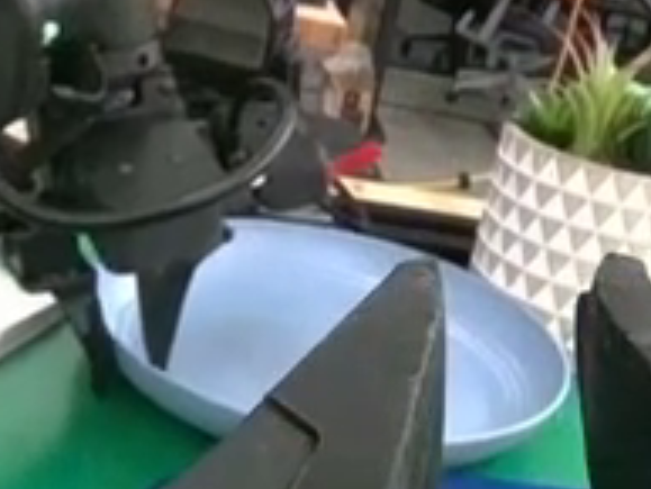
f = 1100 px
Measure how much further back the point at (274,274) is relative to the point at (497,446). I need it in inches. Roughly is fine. 6
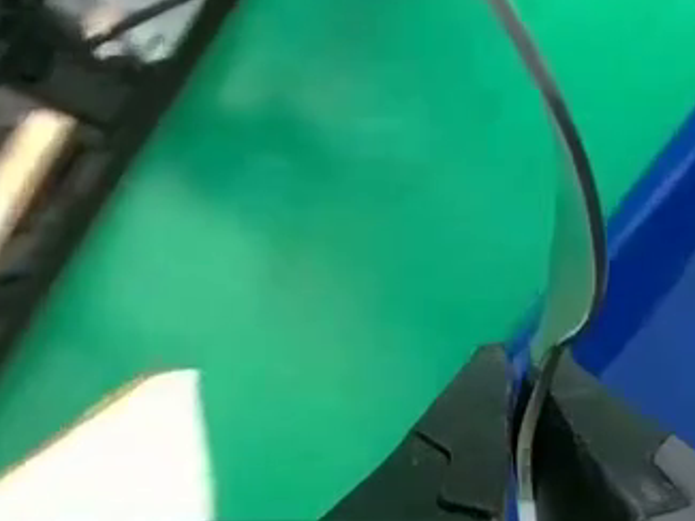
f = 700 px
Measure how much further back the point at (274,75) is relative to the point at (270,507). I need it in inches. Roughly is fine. 4
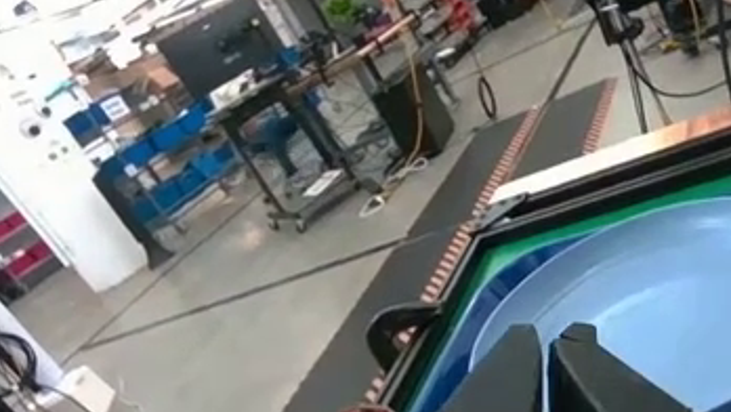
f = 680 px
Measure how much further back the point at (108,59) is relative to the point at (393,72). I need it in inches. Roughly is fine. 33
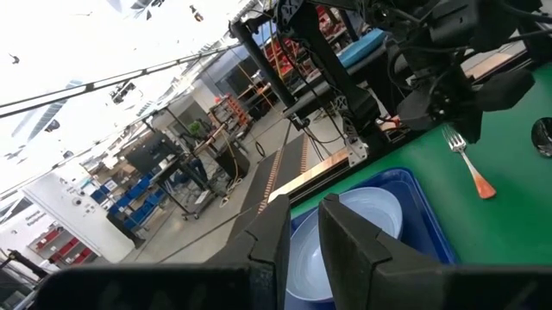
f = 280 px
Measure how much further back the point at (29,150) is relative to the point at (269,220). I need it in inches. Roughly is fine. 169
